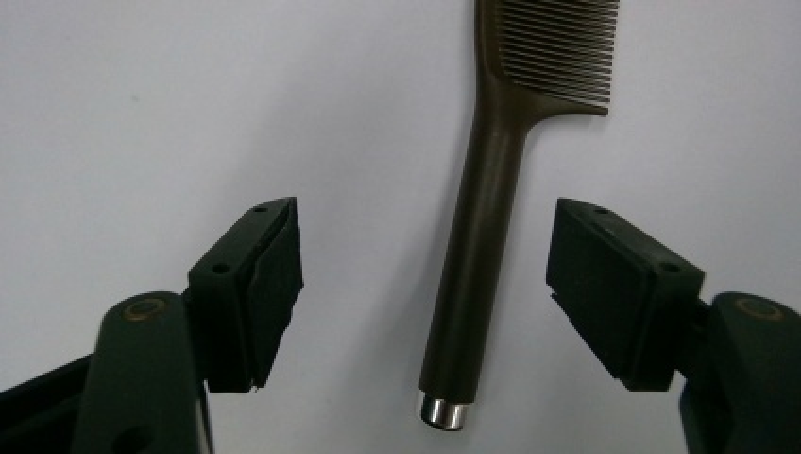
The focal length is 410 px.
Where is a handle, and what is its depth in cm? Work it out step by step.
Pixel: (463, 313)
Edges: (447, 263), (497, 273)
Apparent span = sqrt((497 - 447)**2 + (273 - 263)**2) = 51 px
Real span ~ 1.7 cm
Distance = focal length * real span / apparent span = 410 * 1.7 / 51 = 13.7 cm
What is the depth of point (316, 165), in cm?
15.8
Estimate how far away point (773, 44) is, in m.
0.145
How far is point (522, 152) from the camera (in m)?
0.141
